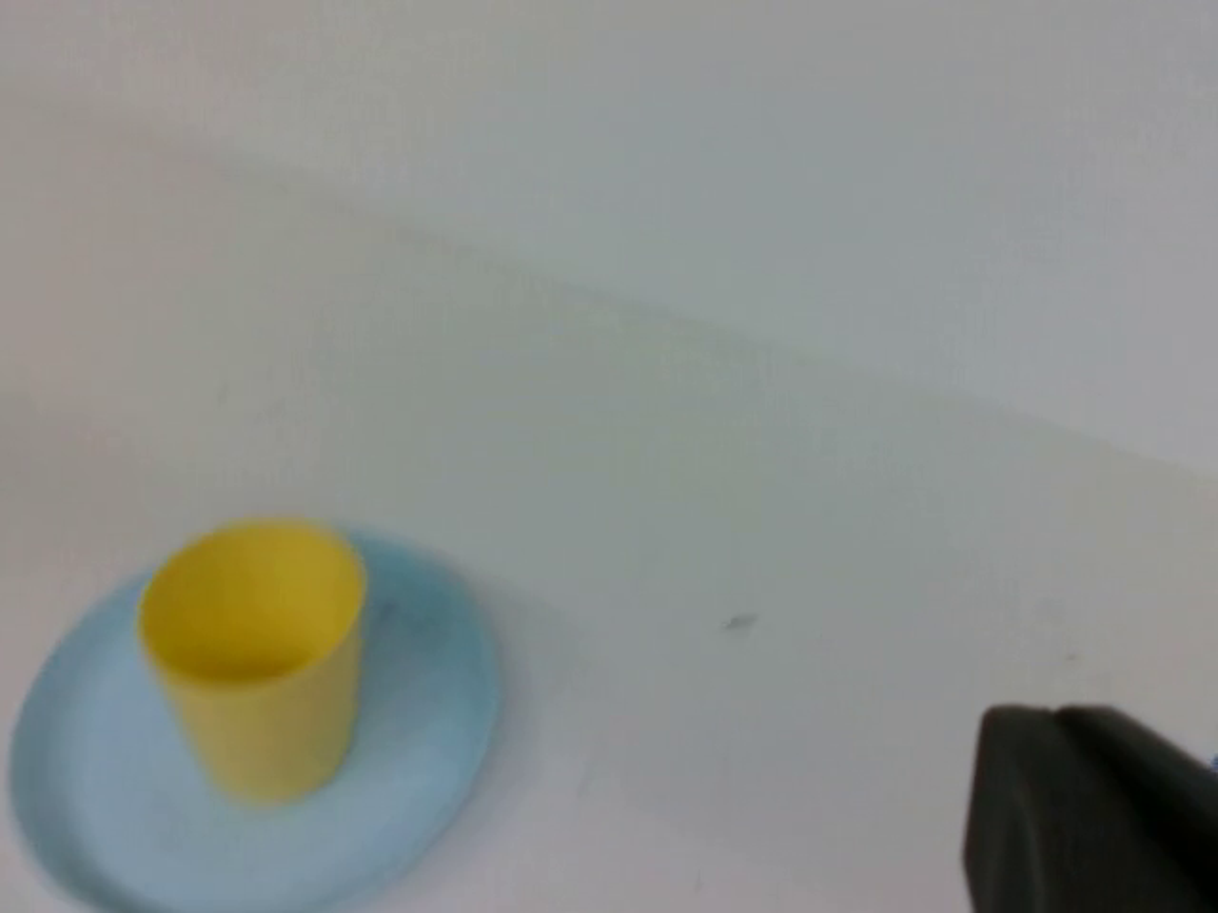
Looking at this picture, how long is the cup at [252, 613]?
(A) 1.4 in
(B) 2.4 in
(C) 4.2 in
C
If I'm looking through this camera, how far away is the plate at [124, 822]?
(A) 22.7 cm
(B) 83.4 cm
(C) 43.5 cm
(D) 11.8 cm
C
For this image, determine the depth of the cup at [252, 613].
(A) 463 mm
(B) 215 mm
A
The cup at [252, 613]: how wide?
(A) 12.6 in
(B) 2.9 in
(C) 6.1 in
B
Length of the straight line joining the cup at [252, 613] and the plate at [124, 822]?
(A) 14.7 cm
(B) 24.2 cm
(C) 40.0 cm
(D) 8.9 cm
D
